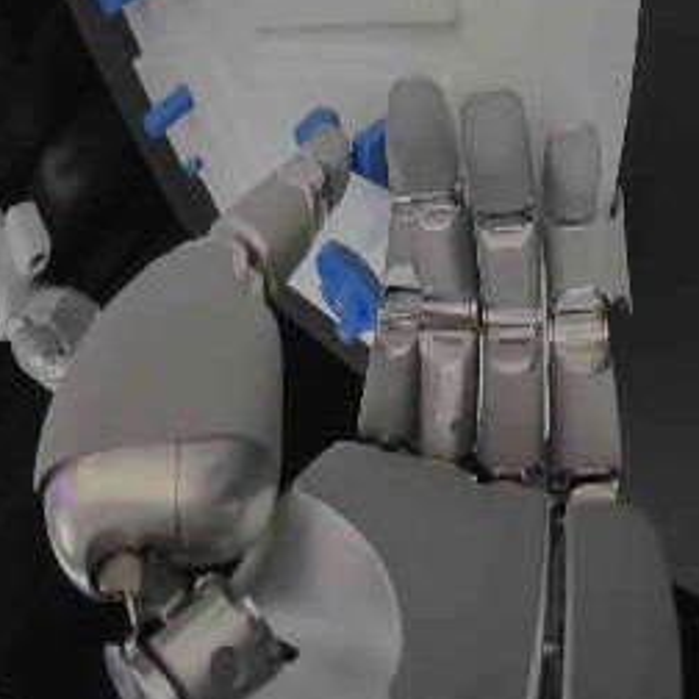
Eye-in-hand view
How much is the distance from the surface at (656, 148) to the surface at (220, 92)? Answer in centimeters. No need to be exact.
23
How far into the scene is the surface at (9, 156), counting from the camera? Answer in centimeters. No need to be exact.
45
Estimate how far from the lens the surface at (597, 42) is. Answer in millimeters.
68
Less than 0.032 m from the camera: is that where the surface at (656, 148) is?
no
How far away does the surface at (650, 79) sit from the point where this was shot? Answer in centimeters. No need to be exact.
7
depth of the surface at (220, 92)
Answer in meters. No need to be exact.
0.20
